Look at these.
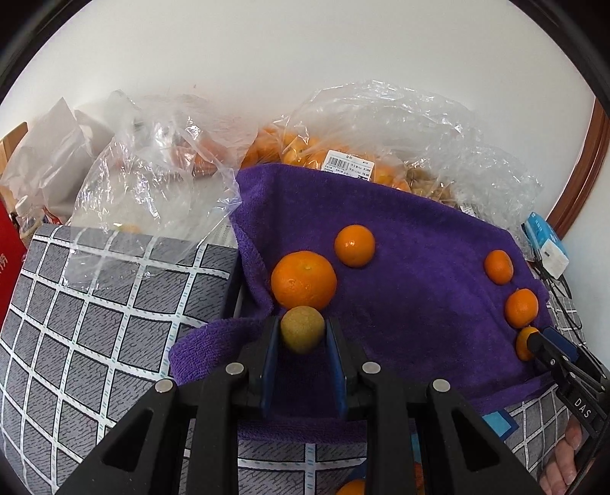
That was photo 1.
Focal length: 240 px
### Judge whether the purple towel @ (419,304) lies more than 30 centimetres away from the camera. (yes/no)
no

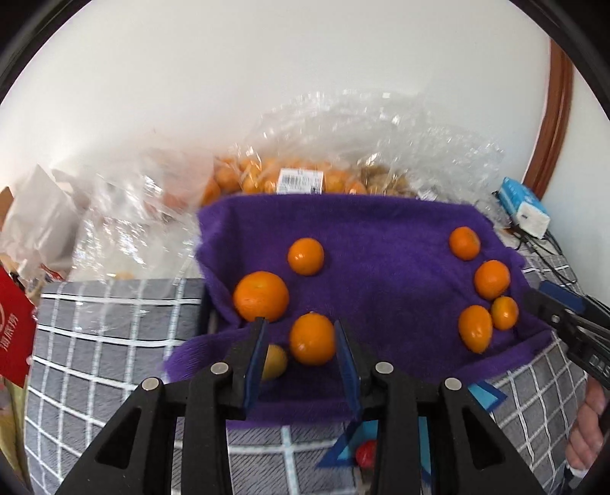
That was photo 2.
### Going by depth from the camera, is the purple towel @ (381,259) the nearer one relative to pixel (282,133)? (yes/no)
yes

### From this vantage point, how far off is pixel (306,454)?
11.4 centimetres, roughly.

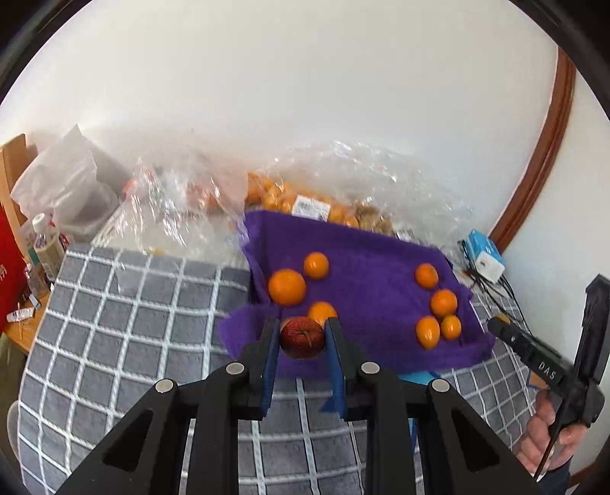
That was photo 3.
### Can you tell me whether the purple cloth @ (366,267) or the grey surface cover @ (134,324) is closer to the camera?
The grey surface cover is nearer.

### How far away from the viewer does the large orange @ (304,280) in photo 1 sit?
It's 13.2 centimetres away.

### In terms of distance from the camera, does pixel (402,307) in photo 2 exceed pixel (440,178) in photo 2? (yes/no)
no

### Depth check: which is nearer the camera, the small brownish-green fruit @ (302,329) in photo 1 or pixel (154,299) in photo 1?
The small brownish-green fruit @ (302,329) in photo 1.

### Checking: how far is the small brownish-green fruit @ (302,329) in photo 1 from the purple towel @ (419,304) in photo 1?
Close to 11.0 centimetres.

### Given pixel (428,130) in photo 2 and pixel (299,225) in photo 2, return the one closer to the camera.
Looks like pixel (299,225) in photo 2.

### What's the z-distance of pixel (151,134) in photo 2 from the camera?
Maybe 29.5 centimetres.

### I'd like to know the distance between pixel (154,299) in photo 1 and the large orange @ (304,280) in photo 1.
About 10.2 centimetres apart.

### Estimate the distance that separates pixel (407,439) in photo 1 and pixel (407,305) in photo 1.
Straight line: 13.2 centimetres.

